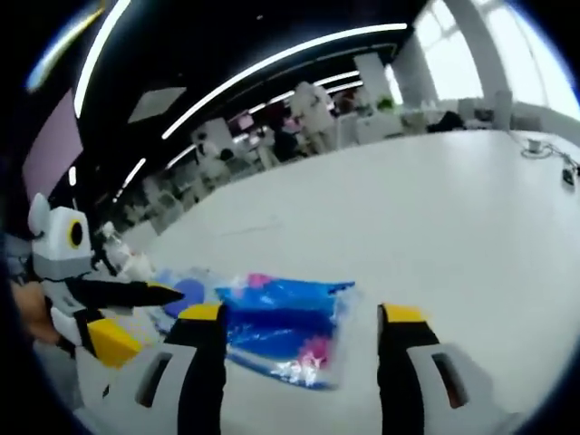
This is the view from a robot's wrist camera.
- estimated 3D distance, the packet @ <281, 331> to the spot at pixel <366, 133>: 116 in
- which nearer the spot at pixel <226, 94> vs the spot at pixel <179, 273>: the spot at pixel <179, 273>
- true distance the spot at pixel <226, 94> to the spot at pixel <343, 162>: 194 in
